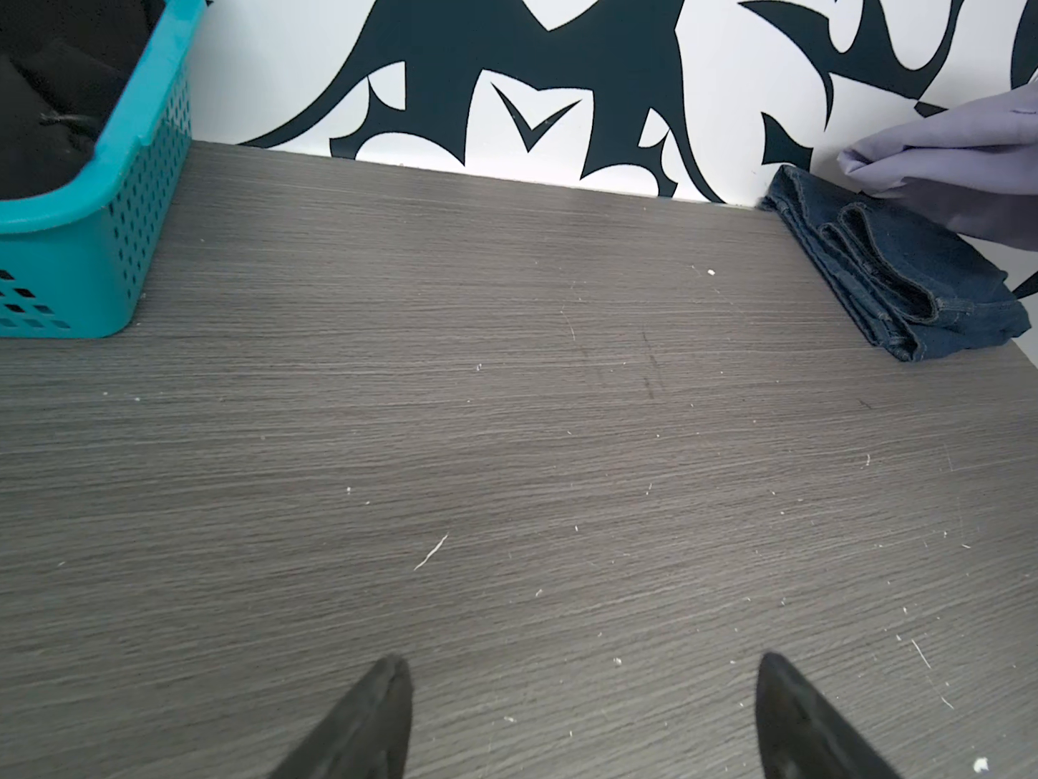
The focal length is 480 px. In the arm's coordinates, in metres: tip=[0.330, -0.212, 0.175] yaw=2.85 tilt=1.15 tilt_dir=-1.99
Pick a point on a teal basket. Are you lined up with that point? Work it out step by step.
Teal basket: at (36, 266)
Where the gripper would land if lowered vertically: (472, 760)
Error right in the image ≈ -0.220 m
Error up in the image ≈ 0.164 m
Image right, in the arm's axes = (cos(yaw), sin(yaw)) = (cos(2.85), sin(2.85)) = (-0.958, 0.287)
Image up, in the arm's axes = (-sin(yaw), cos(yaw)) = (-0.287, -0.958)
Move = error right × image right + error up × image up = -0.220 × (-0.958, 0.287) + 0.164 × (-0.287, -0.958) = (0.164, -0.220) m
New position = tip + move = (0.330, -0.212) + (0.164, -0.220) = (0.494, -0.432) m
Length of the move = √(0.164² + (-0.220)²) = 0.274 m
Lined up (within 0.02 m)? 0.274 ≥ 0.02, so no
